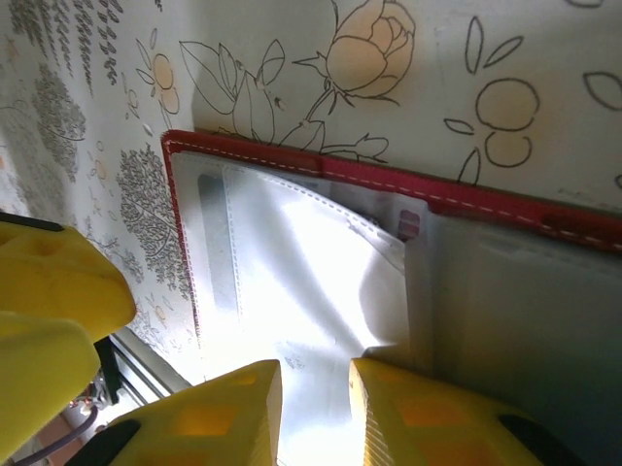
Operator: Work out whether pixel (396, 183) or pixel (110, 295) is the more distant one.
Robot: My answer is pixel (110, 295).
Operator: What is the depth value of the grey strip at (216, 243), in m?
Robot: The camera is 0.111 m from the grey strip at (216, 243).
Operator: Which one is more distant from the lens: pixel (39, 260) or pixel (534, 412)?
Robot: Farther: pixel (39, 260)
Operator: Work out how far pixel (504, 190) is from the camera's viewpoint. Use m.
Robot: Approximately 0.061 m.
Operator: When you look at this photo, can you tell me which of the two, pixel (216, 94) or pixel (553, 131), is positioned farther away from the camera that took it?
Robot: Pixel (216, 94) is the more distant one.
